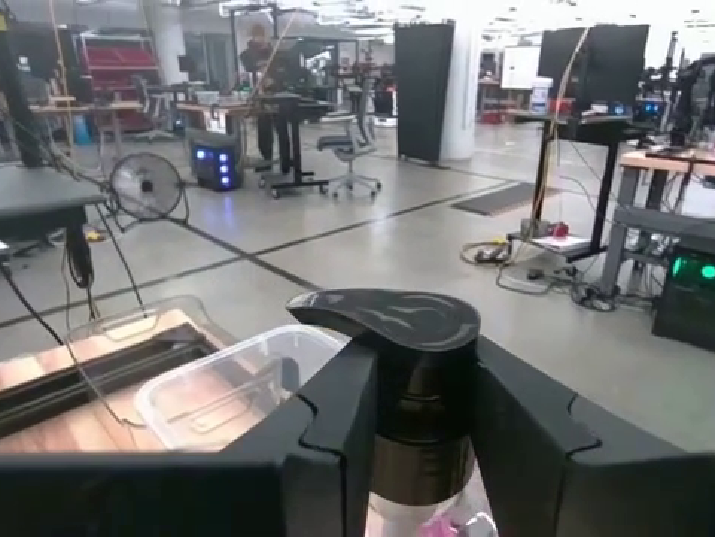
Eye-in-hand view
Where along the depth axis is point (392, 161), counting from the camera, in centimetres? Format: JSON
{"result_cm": 591}
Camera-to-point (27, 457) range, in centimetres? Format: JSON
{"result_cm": 4}
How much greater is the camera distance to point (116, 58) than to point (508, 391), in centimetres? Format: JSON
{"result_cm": 494}
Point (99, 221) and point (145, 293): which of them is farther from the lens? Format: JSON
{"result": "point (99, 221)"}
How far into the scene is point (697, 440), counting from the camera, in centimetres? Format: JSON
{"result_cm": 167}
